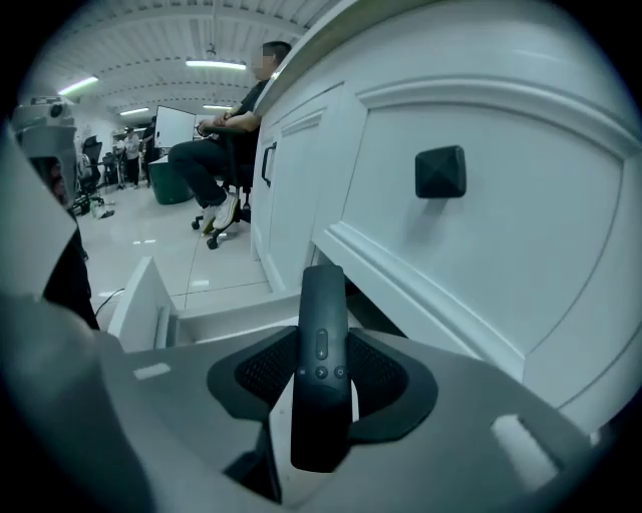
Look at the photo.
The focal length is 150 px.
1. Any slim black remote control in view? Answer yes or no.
yes
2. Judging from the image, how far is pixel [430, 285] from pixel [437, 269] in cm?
1.2
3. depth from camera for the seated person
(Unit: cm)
67.9
